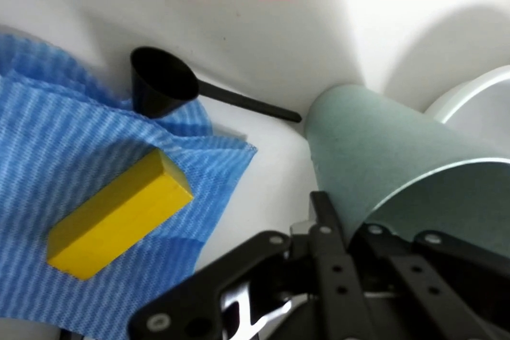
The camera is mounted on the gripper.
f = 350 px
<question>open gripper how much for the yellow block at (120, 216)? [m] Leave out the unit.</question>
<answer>0.036</answer>
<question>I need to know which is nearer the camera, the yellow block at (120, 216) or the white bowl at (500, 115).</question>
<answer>yellow block</answer>
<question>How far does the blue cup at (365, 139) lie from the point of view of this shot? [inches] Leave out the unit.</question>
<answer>6.4</answer>
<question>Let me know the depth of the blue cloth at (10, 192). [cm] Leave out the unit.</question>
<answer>18.4</answer>
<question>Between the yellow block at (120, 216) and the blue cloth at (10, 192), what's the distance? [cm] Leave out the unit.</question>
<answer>5.6</answer>
